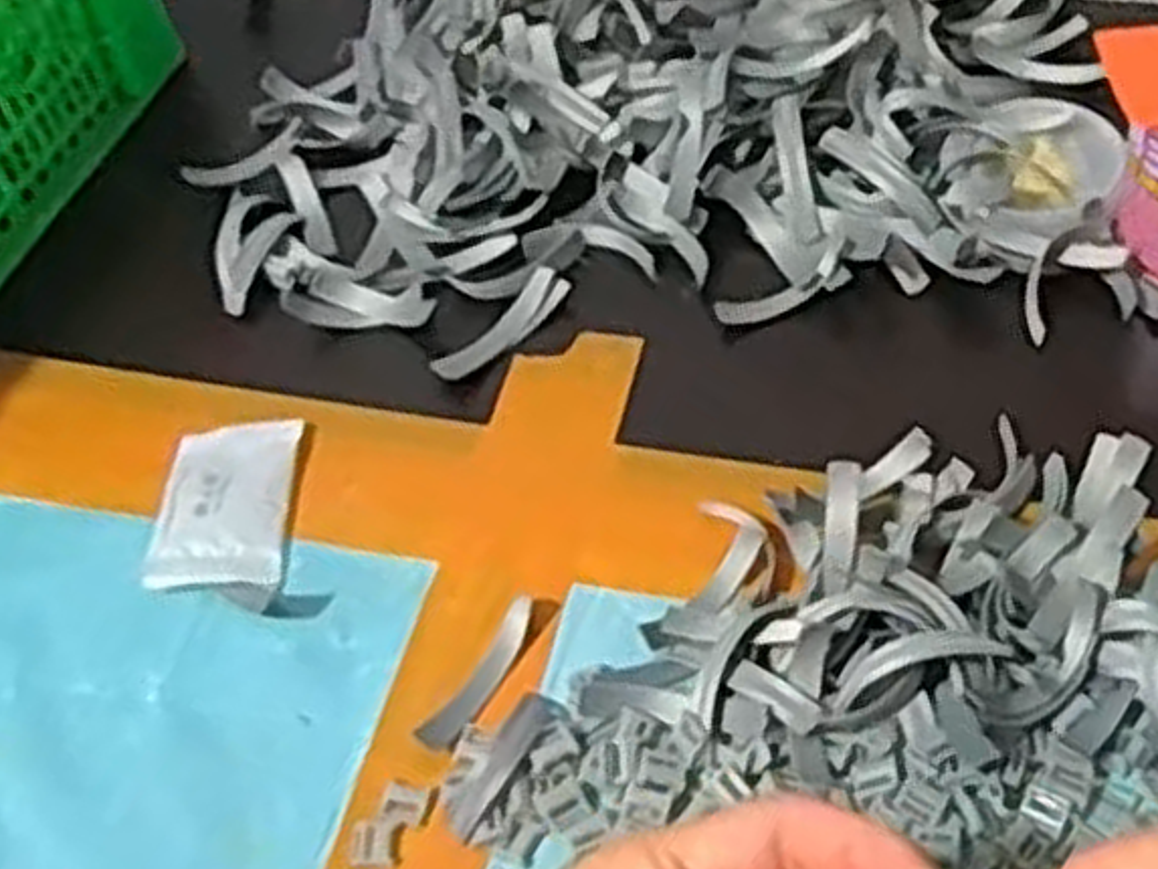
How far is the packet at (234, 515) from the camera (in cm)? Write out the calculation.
Edge pixels: (295, 418), (257, 612)
True span ≈ 6.1 cm
Span in the image = √((295 − 257)² + (612 − 418)²) = 198 px
Focal length ≈ 1530 px
Distance from the camera = focal length × true span / span in the image = 1530 × 6.1 / 198 = 47.1 cm
